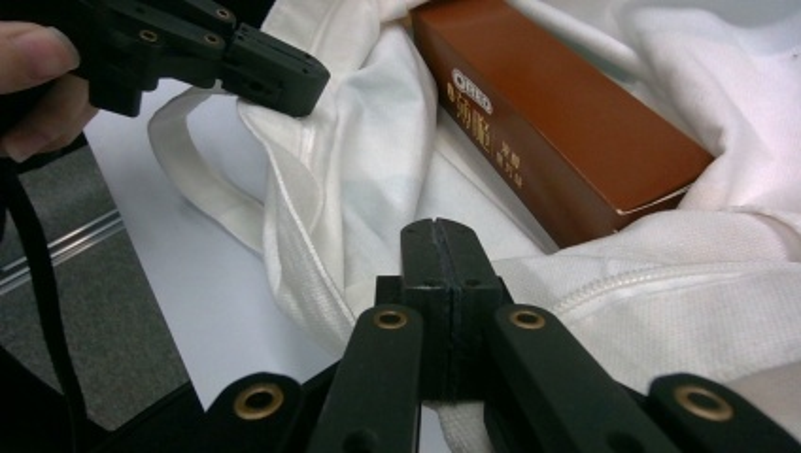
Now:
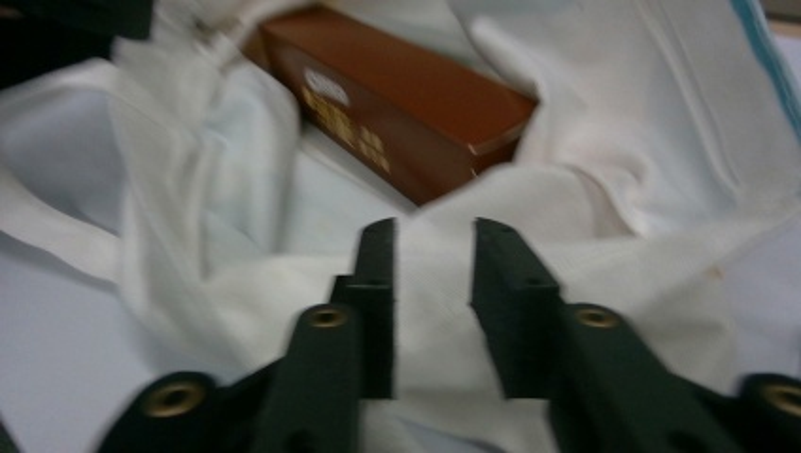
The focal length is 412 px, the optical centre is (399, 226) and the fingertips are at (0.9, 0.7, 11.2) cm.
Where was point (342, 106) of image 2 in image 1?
[483, 111]
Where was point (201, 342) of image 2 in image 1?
[323, 334]
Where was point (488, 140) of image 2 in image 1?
[638, 207]
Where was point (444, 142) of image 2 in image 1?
[591, 188]
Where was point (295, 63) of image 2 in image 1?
[442, 53]
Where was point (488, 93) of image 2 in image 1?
[651, 137]
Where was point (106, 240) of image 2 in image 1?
[260, 217]
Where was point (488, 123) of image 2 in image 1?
[642, 187]
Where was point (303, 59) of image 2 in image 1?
[451, 57]
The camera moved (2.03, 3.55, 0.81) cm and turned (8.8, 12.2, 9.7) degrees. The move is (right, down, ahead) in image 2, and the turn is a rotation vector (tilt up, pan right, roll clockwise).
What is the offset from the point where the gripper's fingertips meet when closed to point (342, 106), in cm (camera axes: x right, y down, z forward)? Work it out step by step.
In image 1: (483, 111)
Lens distortion: small
With the camera's turn undone = (483, 111) rotated by (-8.8, -12.2, -9.7) degrees = (379, 174)
Parallax in y = 174 - 106 = 68 px
Pixels from centre = 174 - 226 = -52 px
Depth = (focal length * move down - pixels from centre * move ahead) / parallax = (412 * 3.55 - (-52) * 0.81) / 68 = (1462.6 - (-42.12)) / 68 = 1504.72 / 68 = 22.1 cm
Right of the camera = (x - centre x) * depth / focal length = (342 - 399) * 22.1 / 412 = -3.1 cm
Down from the camera = (y - centre y) * depth / focal length = (106 - 226) * 22.1 / 412 = -6.4 cm
From the fingertips = (right, down, depth) - fingertips = (-3.1, -6.4, 22.1) - (0.9, 0.7, 11.2) = (-4.0, -7.1, 10.9) cm
Between the fingers? no
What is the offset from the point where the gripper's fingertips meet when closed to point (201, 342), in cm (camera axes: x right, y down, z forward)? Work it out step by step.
In image 1: (323, 334)
Lens distortion: small
With the camera's turn undone = (323, 334) rotated by (-8.8, -12.2, -9.7) degrees = (248, 435)
Parallax in y = 435 - 342 = 93 px
Pixels from centre = 435 - 226 = 209 px
Depth = (focal length * move down - pixels from centre * move ahead) / parallax = (412 * 3.55 - 209 * 0.81) / 93 = (1462.6 - 169.29) / 93 = 1293.31 / 93 = 13.9 cm
Right of the camera = (x - centre x) * depth / focal length = (201 - 399) * 13.9 / 412 = -6.7 cm
Down from the camera = (y - centre y) * depth / focal length = (342 - 226) * 13.9 / 412 = 3.9 cm
From the fingertips = (right, down, depth) - fingertips = (-6.7, 3.9, 13.9) - (0.9, 0.7, 11.2) = (-7.6, 3.2, 2.7) cm
Between the fingers? no
